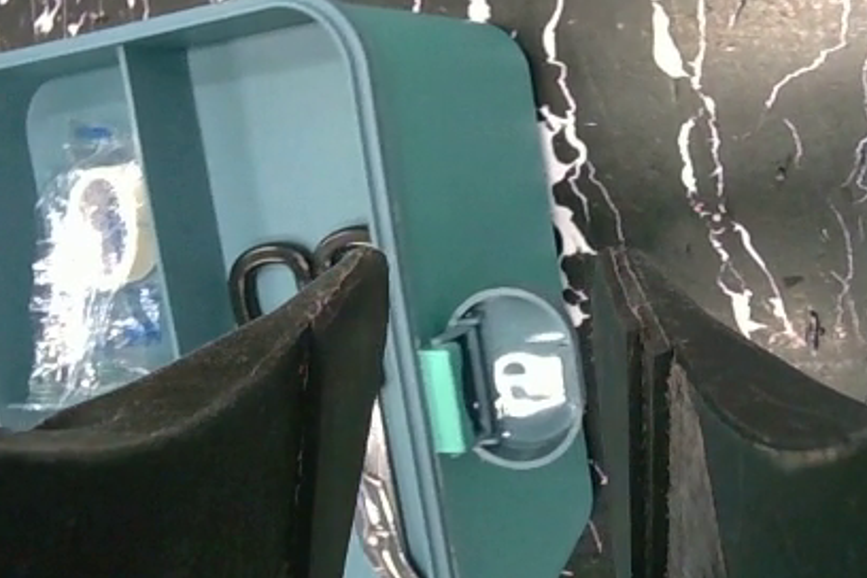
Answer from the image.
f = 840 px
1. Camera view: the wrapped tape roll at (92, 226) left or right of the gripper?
Left
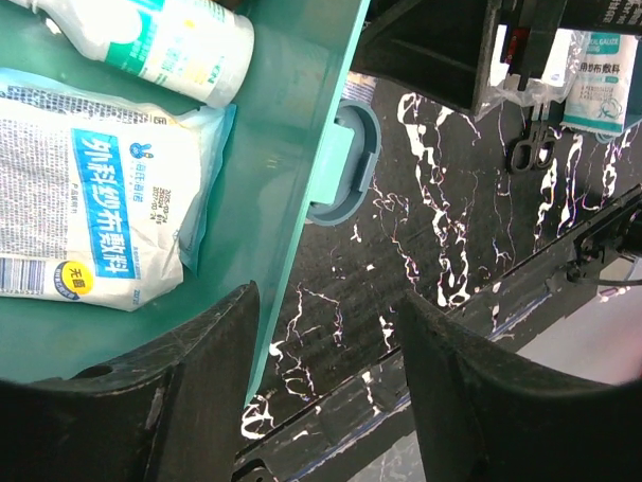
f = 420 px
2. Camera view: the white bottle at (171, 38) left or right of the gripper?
Left
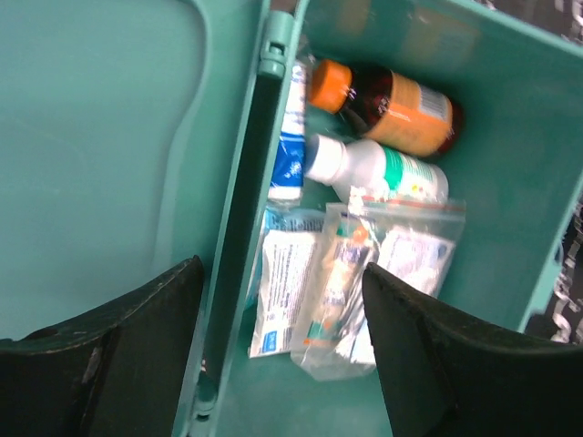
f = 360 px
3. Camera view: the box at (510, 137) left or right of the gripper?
Right
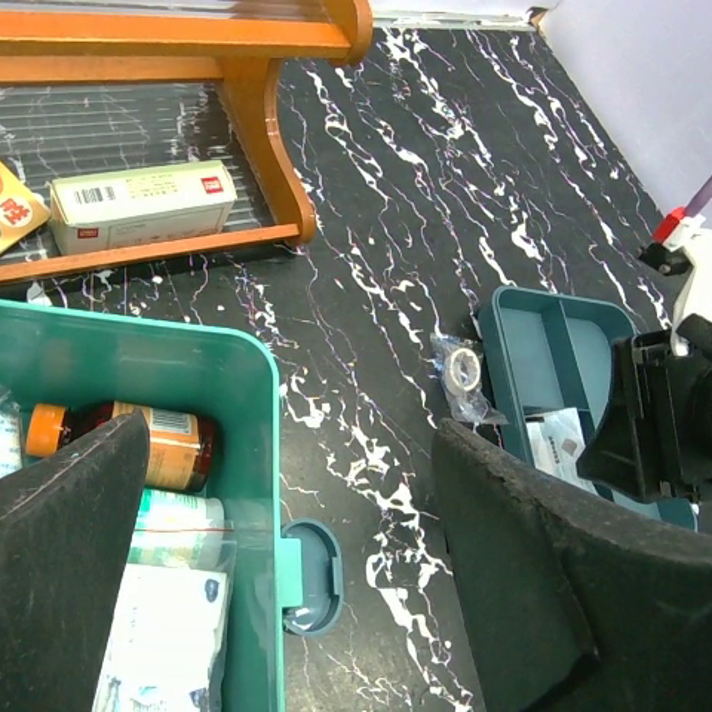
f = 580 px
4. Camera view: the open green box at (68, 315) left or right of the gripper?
Left
